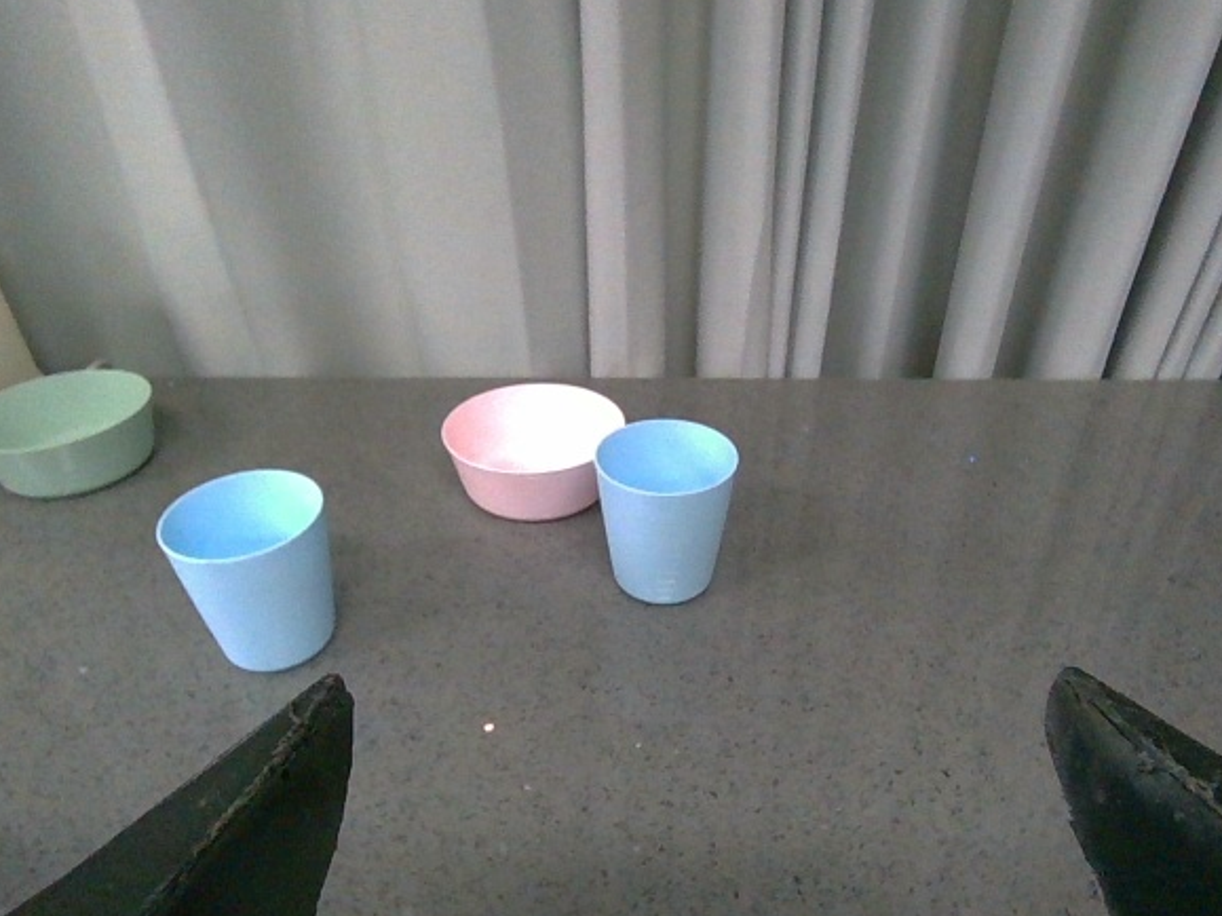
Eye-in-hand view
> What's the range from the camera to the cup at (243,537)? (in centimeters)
43.7 centimeters from the camera.
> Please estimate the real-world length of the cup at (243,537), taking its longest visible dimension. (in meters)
Around 0.102 meters long.
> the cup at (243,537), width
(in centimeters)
It measures about 7.1 centimeters.
